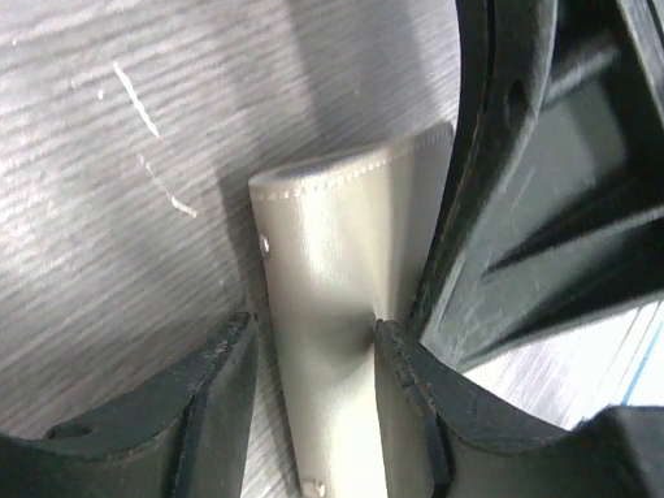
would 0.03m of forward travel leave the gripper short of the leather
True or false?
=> false
